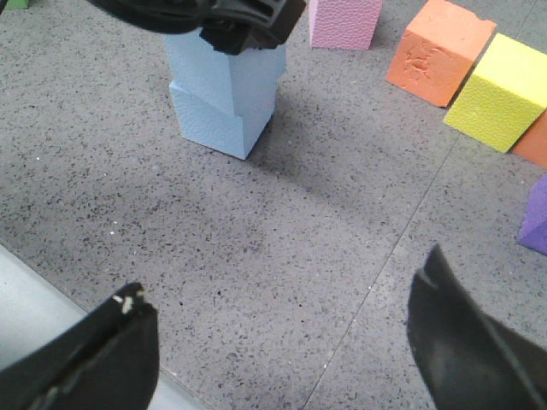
If you measured straight from the point at (91, 156) to the point at (266, 217) with a ruler, what would you get? Roughly is fine. Answer: approximately 151mm
Which is farther out, the point at (531, 189) or the point at (179, 307)? Answer: the point at (531, 189)
How far away does the point at (91, 156) sit from the point where this was shot? Roughly is fine. Answer: approximately 342mm
how far away is the point at (318, 133) from the camera in this shot
Roughly is fine. Answer: approximately 369mm
What's the distance from my viewpoint to the point at (220, 250)? Roughly is fine. Answer: approximately 307mm
